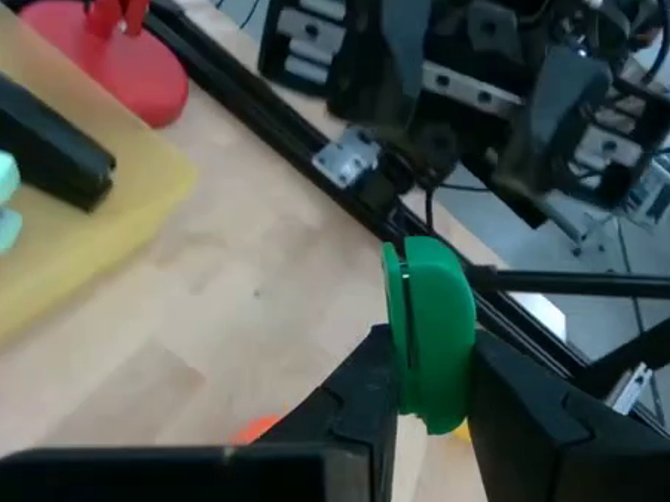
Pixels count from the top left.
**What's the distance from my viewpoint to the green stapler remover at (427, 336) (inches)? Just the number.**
3.6

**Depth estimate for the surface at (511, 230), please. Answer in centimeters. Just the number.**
283.1

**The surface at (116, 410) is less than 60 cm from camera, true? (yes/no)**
yes

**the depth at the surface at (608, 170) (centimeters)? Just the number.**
21.1

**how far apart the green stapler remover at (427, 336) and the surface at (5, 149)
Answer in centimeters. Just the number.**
36.8

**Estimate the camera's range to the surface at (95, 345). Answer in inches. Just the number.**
12.8

